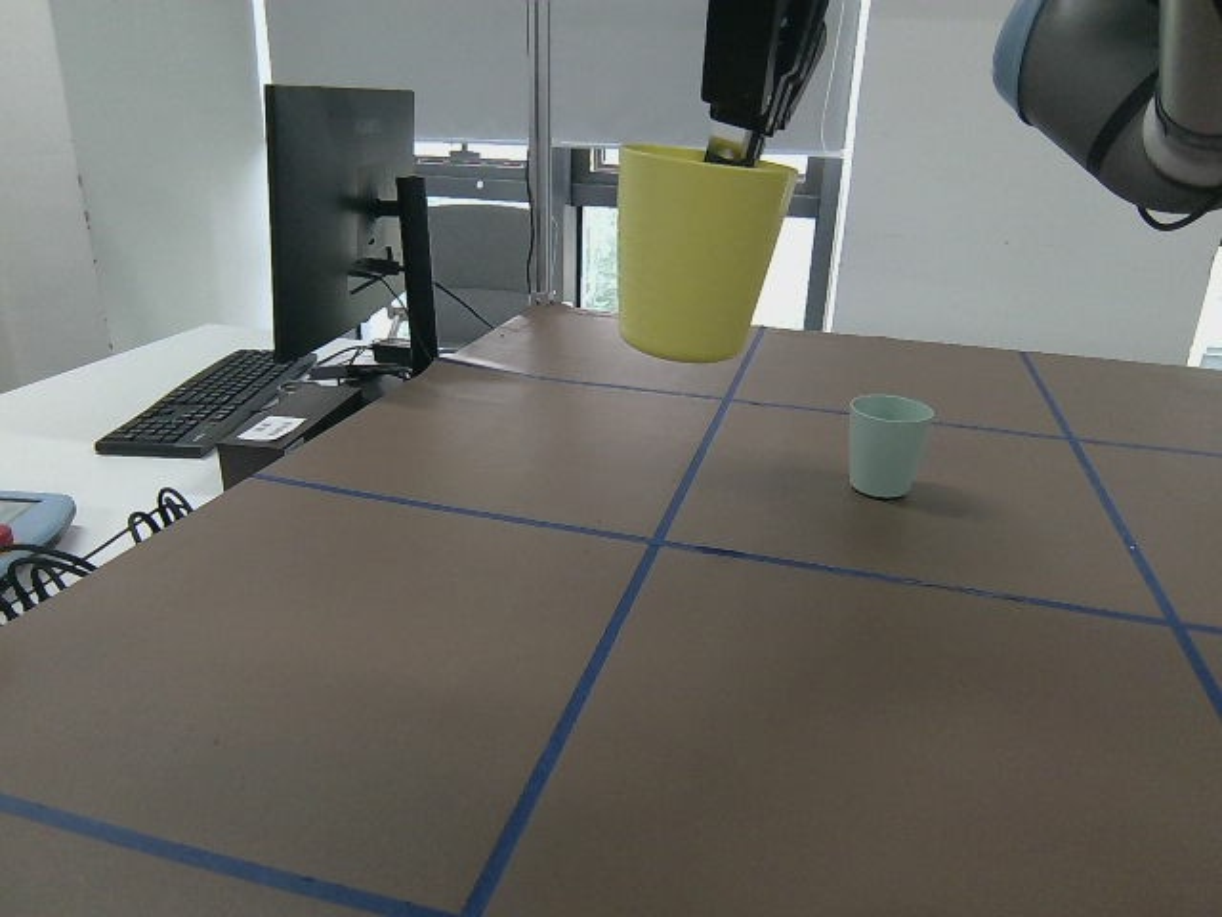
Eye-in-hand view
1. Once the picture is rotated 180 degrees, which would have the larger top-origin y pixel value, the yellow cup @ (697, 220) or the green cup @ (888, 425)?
the yellow cup
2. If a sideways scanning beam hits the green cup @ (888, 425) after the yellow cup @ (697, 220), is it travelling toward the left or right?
right
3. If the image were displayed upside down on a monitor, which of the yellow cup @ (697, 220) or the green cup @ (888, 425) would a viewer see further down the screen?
the yellow cup
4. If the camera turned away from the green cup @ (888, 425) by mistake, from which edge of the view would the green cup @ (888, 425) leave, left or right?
right
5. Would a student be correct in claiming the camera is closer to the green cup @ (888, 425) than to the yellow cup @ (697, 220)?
no
